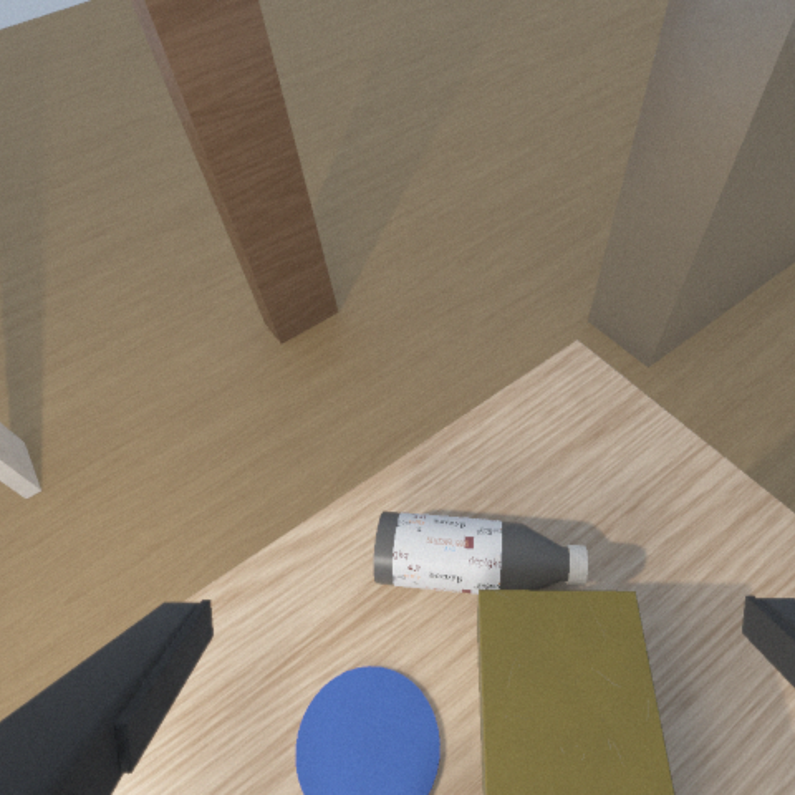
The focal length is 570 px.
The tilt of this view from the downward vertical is 36°.
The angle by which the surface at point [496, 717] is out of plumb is 90°.
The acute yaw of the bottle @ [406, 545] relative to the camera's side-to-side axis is 8°.
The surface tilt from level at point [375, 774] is 0°.
